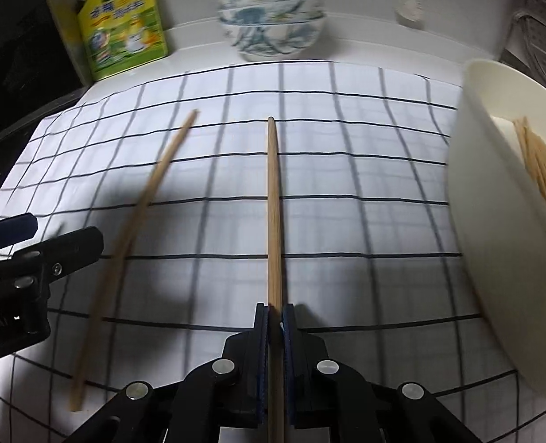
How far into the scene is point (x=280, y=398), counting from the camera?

roughly 10.2 centimeters

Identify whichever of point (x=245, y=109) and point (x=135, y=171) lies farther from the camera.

point (x=245, y=109)

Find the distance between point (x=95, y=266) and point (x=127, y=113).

roughly 16.6 centimeters

